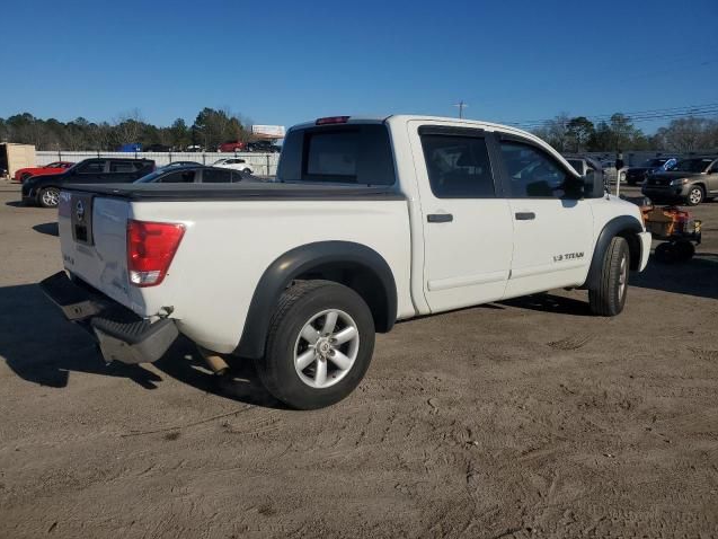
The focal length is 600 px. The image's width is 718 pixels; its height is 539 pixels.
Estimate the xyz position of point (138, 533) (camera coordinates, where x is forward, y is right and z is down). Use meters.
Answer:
(2.59, -0.95, 1.14)

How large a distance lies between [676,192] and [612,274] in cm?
1785

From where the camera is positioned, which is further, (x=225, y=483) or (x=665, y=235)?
(x=665, y=235)

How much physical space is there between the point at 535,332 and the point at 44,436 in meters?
4.07

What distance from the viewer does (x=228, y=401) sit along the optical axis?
3978 mm

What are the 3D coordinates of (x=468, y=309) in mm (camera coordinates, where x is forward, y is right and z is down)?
(6314, 1149, 420)

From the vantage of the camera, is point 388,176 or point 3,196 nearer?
point 388,176

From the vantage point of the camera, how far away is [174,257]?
3083 millimetres

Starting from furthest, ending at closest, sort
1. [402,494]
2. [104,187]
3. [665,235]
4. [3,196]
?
[3,196]
[665,235]
[104,187]
[402,494]

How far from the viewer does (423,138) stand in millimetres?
4430

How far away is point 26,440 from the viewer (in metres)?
3.42

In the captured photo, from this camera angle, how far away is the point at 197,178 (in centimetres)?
1372

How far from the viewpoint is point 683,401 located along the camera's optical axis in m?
4.00

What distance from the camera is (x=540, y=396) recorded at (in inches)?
161

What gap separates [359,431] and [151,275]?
4.90 feet

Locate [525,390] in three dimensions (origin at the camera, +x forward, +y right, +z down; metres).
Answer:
(4.18, 1.16, 0.84)

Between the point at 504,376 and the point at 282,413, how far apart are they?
1700mm

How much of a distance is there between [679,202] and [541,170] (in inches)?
746

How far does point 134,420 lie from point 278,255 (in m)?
1.40

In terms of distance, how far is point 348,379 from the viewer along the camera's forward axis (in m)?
3.89

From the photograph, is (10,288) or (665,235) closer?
(10,288)

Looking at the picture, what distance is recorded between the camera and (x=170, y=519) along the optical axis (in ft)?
8.83

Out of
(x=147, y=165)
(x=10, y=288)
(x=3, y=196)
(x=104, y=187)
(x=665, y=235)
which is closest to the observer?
(x=104, y=187)
